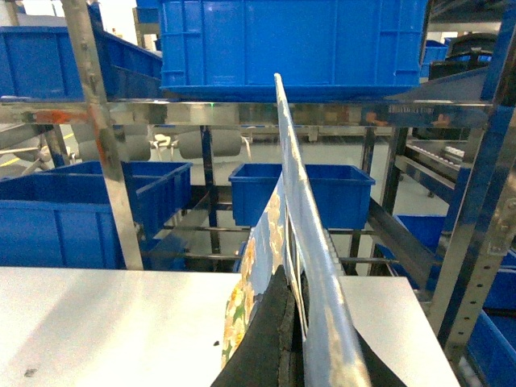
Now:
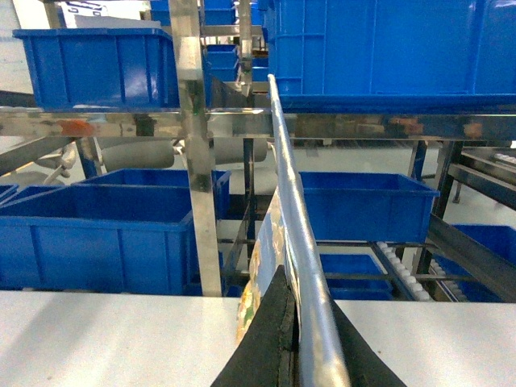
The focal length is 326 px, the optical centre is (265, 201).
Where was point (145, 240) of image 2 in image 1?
[79, 220]
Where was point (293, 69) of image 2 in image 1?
[176, 63]
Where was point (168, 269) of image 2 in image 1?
[102, 247]
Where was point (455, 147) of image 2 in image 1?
[401, 140]
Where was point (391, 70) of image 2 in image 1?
[263, 63]
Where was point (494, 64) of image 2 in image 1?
[352, 58]
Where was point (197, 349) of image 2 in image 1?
[107, 313]
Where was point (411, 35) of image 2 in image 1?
[278, 32]
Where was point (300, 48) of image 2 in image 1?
[180, 44]
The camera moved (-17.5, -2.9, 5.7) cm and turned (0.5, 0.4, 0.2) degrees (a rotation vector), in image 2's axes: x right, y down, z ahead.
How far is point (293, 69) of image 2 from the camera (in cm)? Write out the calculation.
Same point in image 1: (176, 63)
Lens distortion: small
Without the rotation = (176, 63) rotated by (-0.5, -0.4, -0.2) degrees = (173, 66)
Parallax in x = 173 − 293 = -120 px
Pixels from centre = 173 − 265 = -92 px
Depth = (focal length × move right − pixels from centre × move ahead) / parallax = (326 × (-17.5) − (-92) × 5.7) / (-120) = (-5705 − (-524.4)) / (-120) = -5180.6 / (-120) = 43.2 cm
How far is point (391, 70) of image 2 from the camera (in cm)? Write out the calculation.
Same point in image 1: (263, 63)
Lens distortion: small
Without the rotation = (263, 63) rotated by (-0.5, -0.4, -0.2) degrees = (260, 66)
Parallax in x = 260 − 391 = -131 px
Pixels from centre = 260 − 265 = -5 px
Depth = (focal length × move right − pixels from centre × move ahead) / parallax = (326 × (-17.5) − (-5) × 5.7) / (-131) = (-5705 − (-28.5)) / (-131) = -5676.5 / (-131) = 43.3 cm
